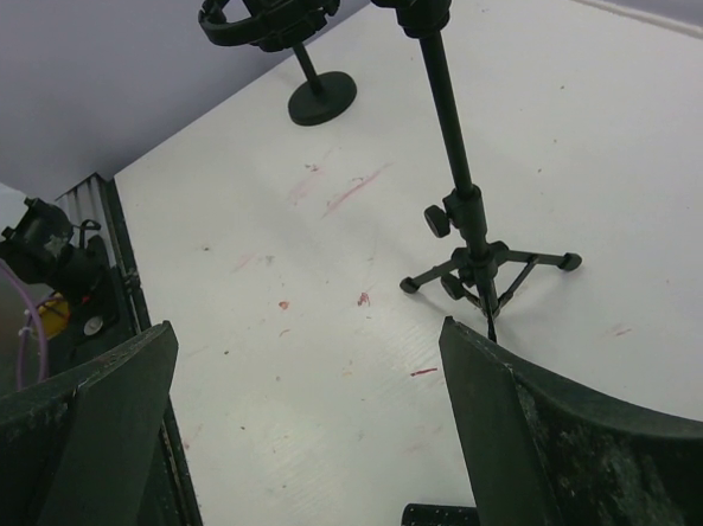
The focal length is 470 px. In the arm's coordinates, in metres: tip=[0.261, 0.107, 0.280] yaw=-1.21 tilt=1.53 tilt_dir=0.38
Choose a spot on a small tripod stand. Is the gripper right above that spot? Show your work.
Small tripod stand: pixel (478, 262)
Spot straight below the gripper: (444, 499)
Gap right in the picture ≈ 0.062 m
Gap up in the picture ≈ 0.136 m
Picture right, in the arm's axes = (cos(yaw), sin(yaw)) = (cos(-1.21), sin(-1.21)) = (0.353, -0.936)
Picture up, in the arm's axes = (-sin(yaw), cos(yaw)) = (0.936, 0.353)
Move = gap right × picture right + gap up × picture up = 0.062 × (0.353, -0.936) + 0.136 × (0.936, 0.353) = (0.149, -0.010) m
Target = tip + move = (0.261, 0.107) + (0.149, -0.010) = (0.410, 0.097) m
Distance to move = √(0.149² + (-0.010)²) = 0.149 m
Lined up (within 0.02 m)? 0.149 ≥ 0.02, so no
